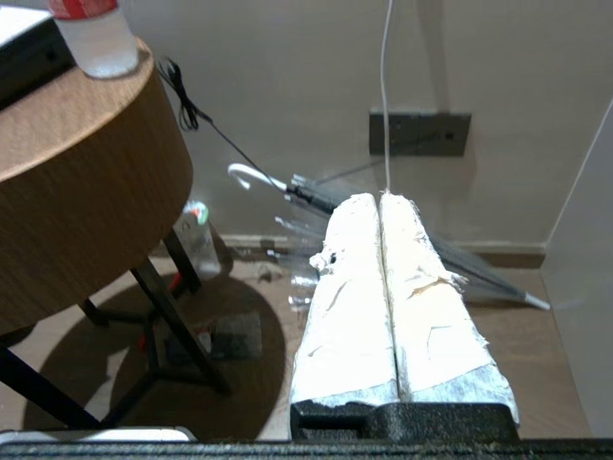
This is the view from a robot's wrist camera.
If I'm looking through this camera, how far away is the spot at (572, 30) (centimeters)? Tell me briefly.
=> The depth of the spot at (572, 30) is 57 cm.
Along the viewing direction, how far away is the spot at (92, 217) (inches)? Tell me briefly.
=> In camera coordinates, the spot at (92, 217) has a depth of 16 in.
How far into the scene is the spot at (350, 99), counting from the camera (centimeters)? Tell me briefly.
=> From the viewpoint of this photo, the spot at (350, 99) is 71 cm away.
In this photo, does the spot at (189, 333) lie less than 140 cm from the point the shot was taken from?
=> Yes
